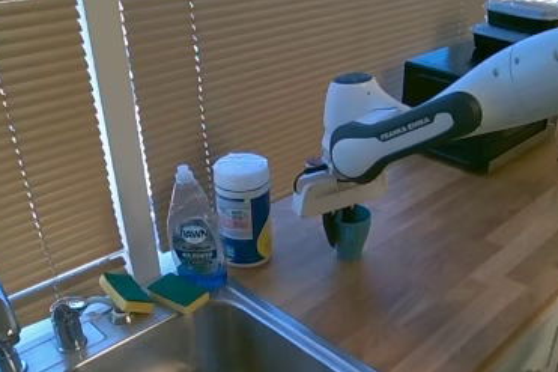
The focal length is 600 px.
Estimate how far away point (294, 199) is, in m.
1.10
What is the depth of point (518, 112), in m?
0.80
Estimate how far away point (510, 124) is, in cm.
82.5
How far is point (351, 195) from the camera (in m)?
1.14
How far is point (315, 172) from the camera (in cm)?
107.9
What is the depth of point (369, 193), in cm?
115.8
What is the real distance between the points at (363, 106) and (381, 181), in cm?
20.0
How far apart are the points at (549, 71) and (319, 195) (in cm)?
46.1
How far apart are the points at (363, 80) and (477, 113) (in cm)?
24.4
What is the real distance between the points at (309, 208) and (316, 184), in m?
0.05
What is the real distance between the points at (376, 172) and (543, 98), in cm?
25.8
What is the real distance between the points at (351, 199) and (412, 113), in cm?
31.4
